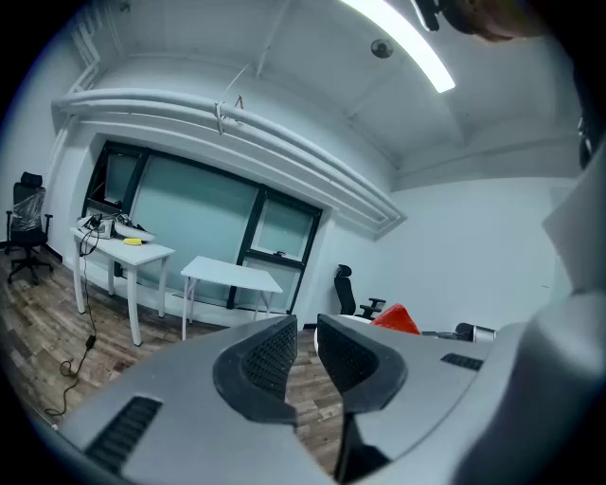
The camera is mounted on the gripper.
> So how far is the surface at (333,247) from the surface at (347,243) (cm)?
Estimated: 25.9 centimetres.
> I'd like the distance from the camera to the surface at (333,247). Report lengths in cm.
Maybe 195.3 centimetres.
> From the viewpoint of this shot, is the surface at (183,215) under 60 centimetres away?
nope
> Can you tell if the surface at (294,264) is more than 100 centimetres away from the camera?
yep
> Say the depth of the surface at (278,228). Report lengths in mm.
Roughly 1929 millimetres from the viewpoint.
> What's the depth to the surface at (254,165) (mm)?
1458 millimetres, roughly.
